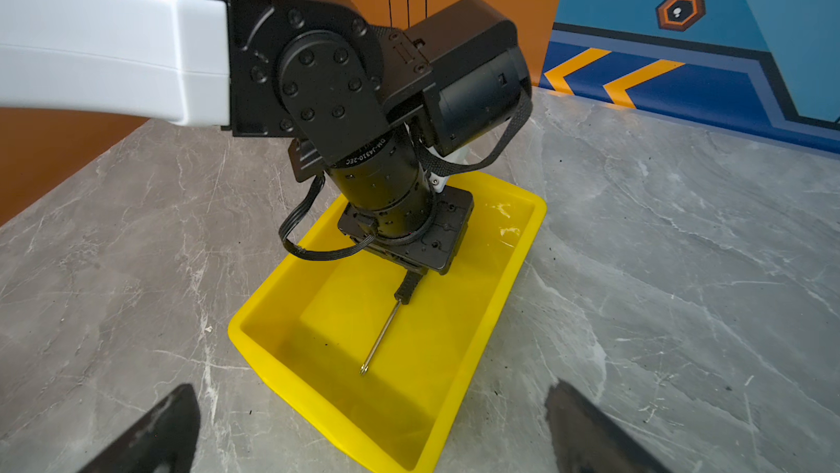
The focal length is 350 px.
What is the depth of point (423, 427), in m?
0.283
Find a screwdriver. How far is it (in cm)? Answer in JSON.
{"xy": [403, 295], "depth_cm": 34.1}
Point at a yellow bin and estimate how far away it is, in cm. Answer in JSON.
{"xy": [306, 328], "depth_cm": 34.6}
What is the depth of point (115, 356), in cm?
36.1
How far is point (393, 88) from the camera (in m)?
0.174
